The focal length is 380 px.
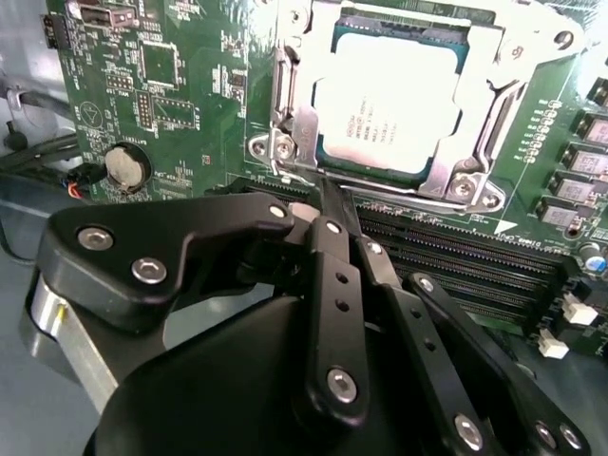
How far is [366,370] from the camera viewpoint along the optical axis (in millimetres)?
71

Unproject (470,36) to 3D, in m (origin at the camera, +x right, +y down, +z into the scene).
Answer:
(0.051, -0.057, 0.114)

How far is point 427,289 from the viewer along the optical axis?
117 millimetres

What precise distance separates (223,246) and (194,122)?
0.085 m

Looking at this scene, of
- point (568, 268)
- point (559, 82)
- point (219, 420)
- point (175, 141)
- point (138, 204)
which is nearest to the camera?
point (219, 420)

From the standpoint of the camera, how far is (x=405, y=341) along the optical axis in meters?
0.086

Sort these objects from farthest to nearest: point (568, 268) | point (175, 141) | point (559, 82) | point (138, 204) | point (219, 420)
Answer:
point (175, 141) → point (568, 268) → point (559, 82) → point (138, 204) → point (219, 420)

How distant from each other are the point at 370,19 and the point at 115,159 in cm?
13.0

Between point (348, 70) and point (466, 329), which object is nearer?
point (466, 329)

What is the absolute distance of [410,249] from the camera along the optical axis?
0.162 m

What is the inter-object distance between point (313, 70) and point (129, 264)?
0.304 ft

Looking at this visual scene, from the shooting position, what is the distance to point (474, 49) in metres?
0.115

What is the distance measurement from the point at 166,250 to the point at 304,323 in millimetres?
34

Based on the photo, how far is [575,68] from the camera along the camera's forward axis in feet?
0.377

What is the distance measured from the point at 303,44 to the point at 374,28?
0.080 feet

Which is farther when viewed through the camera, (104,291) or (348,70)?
(348,70)

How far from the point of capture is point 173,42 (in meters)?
0.147

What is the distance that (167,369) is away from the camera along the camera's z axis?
0.062m

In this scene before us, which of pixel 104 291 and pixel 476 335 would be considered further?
pixel 476 335

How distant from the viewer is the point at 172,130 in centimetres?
16.8

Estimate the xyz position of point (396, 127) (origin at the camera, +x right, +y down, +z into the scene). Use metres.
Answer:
(0.033, -0.034, 0.132)

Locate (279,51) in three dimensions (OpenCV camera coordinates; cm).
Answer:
(-0.8, -6.1, 13.2)
